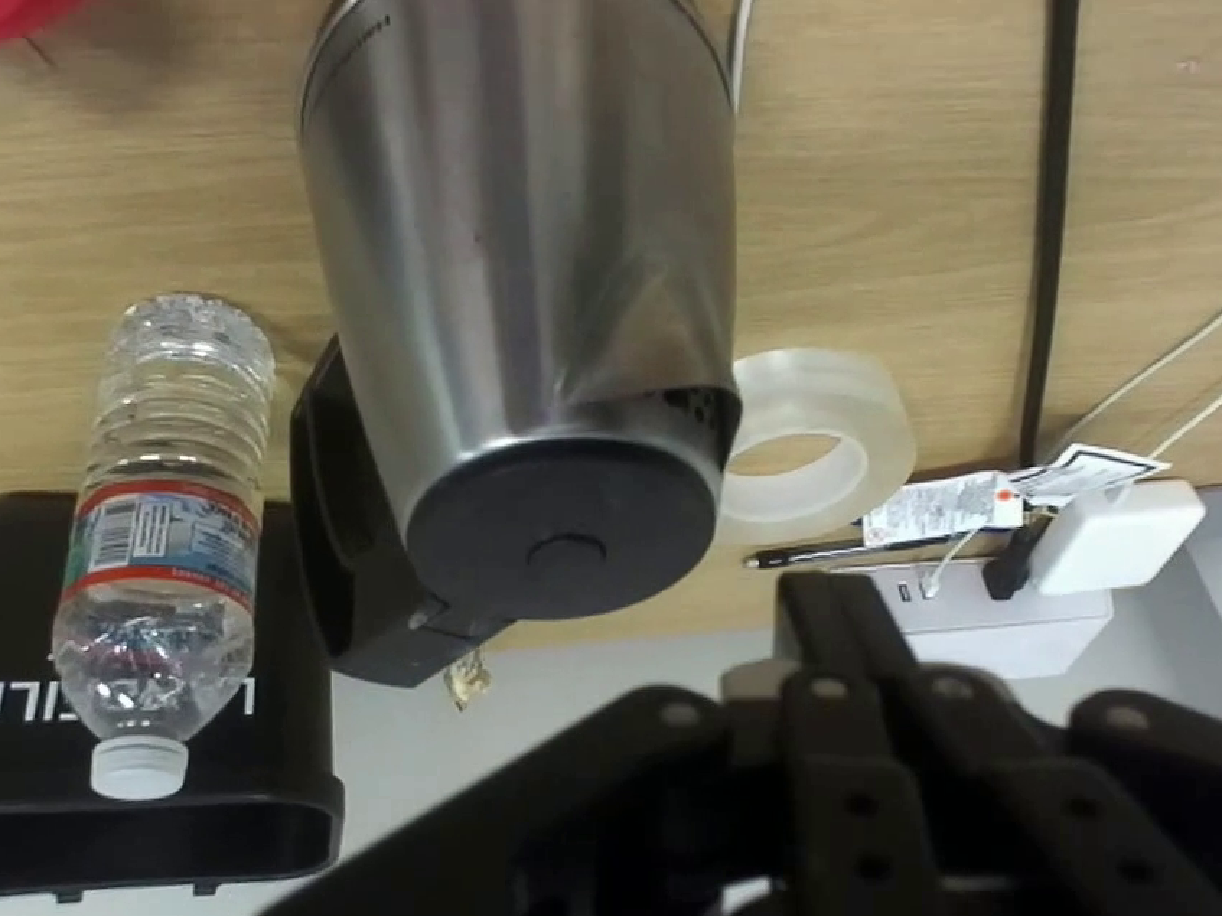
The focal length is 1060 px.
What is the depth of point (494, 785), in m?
0.107
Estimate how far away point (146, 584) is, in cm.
35.9
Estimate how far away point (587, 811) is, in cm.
10.2
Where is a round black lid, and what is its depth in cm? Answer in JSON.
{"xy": [564, 527], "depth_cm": 26.4}
